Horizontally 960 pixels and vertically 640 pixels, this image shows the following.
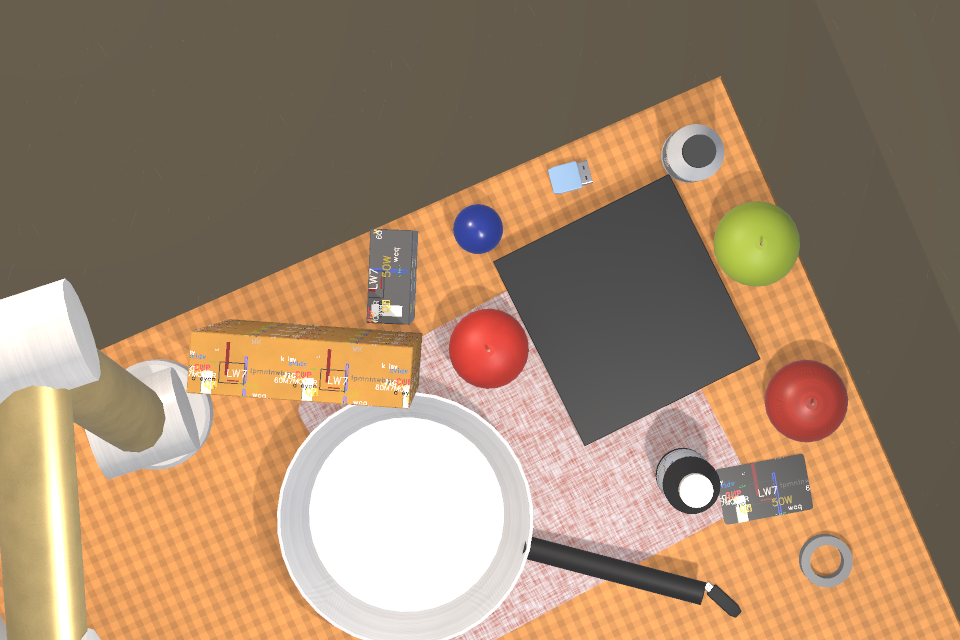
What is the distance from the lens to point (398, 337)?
216.1 centimetres

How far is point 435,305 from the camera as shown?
7.554ft

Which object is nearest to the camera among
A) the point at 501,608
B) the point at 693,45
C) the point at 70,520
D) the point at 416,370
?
the point at 70,520

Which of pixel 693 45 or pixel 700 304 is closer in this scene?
pixel 700 304

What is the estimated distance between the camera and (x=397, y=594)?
7.564 ft

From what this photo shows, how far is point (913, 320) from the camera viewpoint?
3.228m

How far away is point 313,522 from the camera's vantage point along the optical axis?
7.557ft

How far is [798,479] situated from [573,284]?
0.286 m

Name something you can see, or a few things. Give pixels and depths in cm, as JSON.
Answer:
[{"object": "box", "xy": [305, 363], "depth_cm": 199.5}, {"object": "pan", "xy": [421, 524], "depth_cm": 230.3}]

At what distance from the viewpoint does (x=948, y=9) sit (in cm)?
321.4

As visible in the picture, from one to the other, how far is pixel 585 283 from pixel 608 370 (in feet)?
0.278

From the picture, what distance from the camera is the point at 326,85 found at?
10.559 feet

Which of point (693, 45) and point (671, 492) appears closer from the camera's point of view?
point (671, 492)

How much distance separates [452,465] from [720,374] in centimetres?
26.8

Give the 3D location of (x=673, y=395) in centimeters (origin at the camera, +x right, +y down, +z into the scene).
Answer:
(18.2, 7.1, 227.8)

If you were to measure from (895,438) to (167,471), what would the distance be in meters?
1.259

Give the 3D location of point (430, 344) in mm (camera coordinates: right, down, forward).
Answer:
(-47, 23, 2302)

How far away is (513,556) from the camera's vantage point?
2278 millimetres
